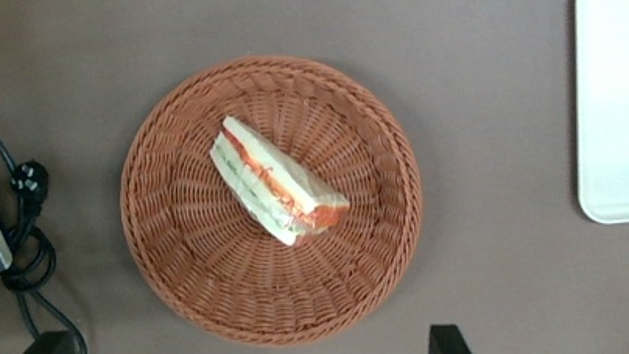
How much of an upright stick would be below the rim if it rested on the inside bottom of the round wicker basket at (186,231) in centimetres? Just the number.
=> 4
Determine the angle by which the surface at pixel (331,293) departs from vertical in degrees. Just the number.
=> 44
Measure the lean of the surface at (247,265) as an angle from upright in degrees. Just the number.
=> 88
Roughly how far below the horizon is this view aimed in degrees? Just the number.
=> 76
